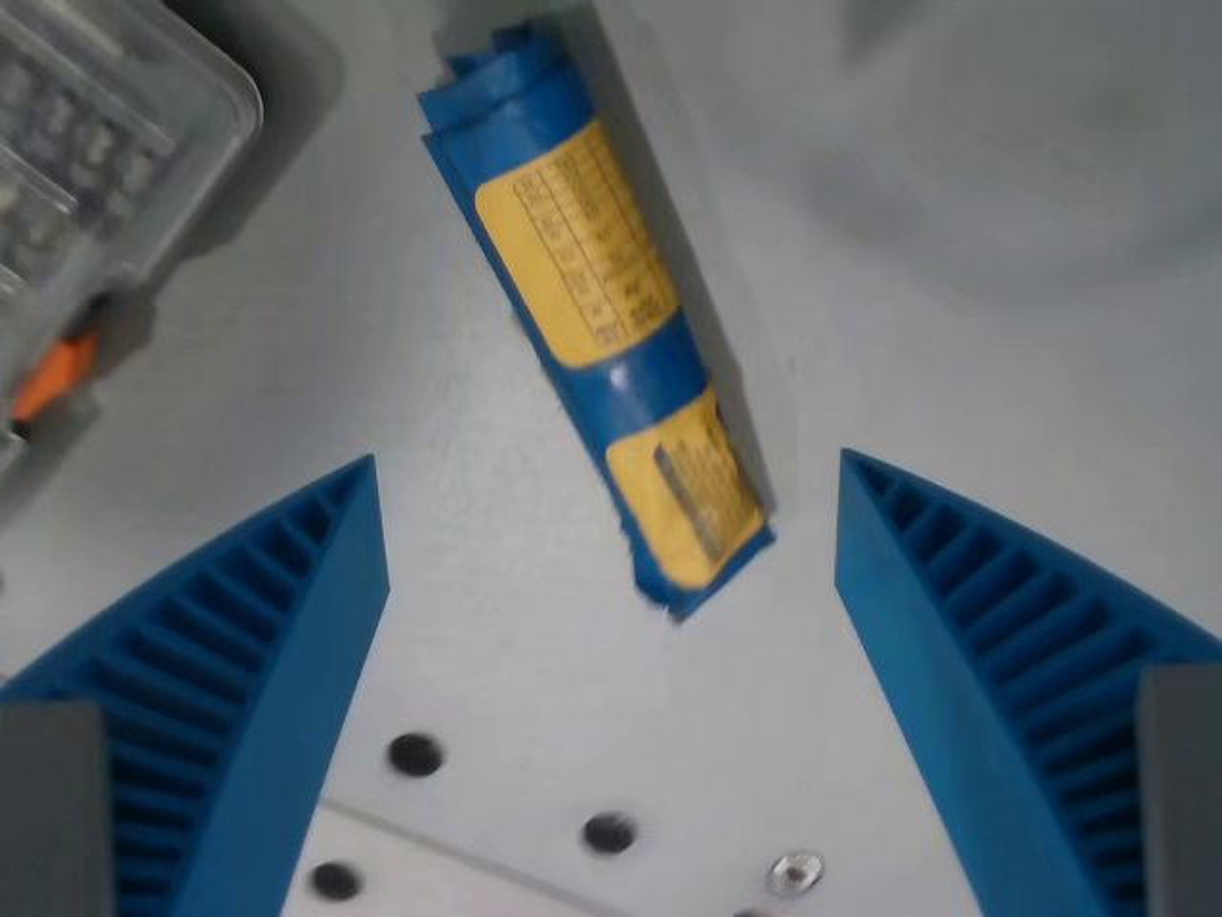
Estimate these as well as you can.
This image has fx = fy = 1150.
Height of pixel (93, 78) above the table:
20 mm
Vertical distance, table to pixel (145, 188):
19 mm
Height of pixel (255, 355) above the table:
0 mm
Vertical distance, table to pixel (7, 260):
23 mm
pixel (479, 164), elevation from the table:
24 mm
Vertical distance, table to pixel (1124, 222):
0 mm
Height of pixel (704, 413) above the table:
25 mm
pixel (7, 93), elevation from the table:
22 mm
